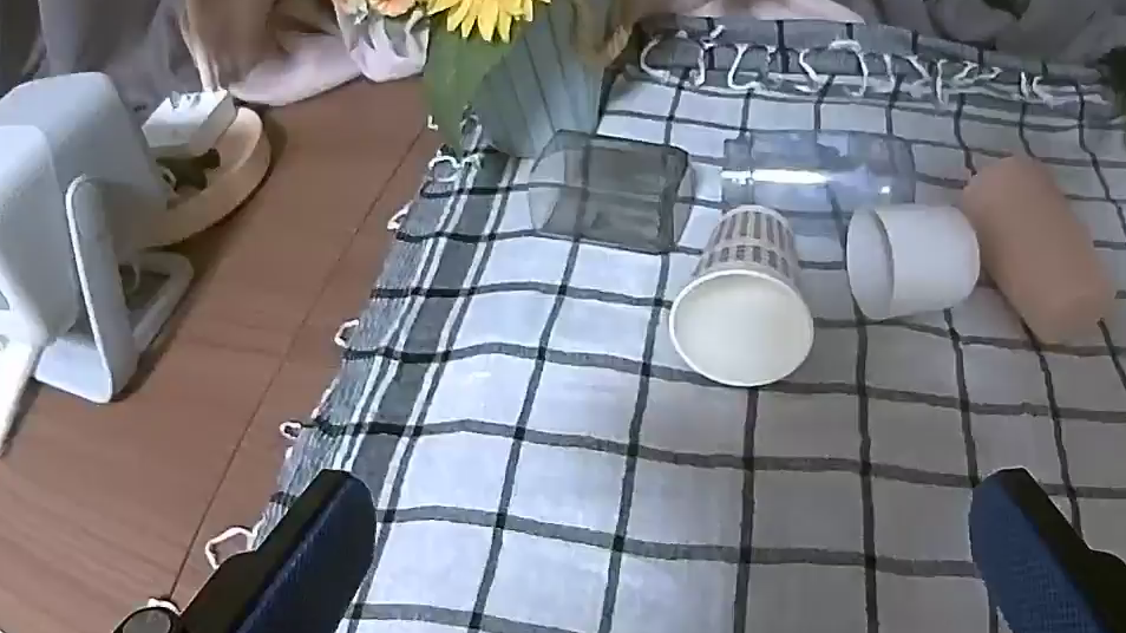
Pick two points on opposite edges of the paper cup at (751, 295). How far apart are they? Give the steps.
Actual span ≈ 6.8 cm
Edges: (670, 315), (798, 285)
Span in the image = √((798 - 670)² + (315 - 285)²) = 131 px
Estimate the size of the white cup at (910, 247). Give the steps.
Actual span ≈ 6.2 cm
Edges: (904, 204), (920, 311)
Span in the image = √((920 - 904)² + (311 - 204)²) = 108 px
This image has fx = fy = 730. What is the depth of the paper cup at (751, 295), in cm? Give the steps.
Depth = focal length · actual span / span in the image = 730 · 6.8 / 131 = 37.9 cm
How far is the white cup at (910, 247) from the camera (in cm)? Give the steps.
Depth = focal length · actual span / span in the image = 730 · 6.2 / 108 = 41.9 cm
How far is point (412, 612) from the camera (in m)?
0.297
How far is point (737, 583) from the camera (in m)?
0.310
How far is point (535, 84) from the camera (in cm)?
50.7
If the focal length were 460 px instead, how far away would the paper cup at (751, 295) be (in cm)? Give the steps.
Depth = focal length · actual span / span in the image = 460 · 6.8 / 131 = 23.9 cm
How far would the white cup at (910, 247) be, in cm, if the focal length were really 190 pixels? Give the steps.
Depth = focal length · actual span / span in the image = 190 · 6.2 / 108 = 10.9 cm
